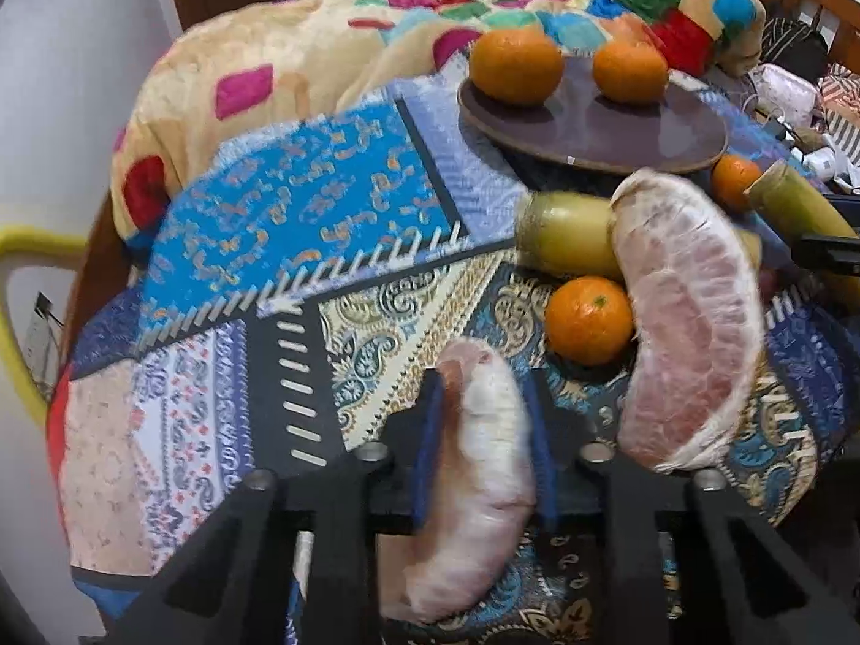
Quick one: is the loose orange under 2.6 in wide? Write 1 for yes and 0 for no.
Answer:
1
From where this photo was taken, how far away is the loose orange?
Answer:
4.9 in
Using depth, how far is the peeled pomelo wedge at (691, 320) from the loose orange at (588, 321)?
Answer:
1.4 in
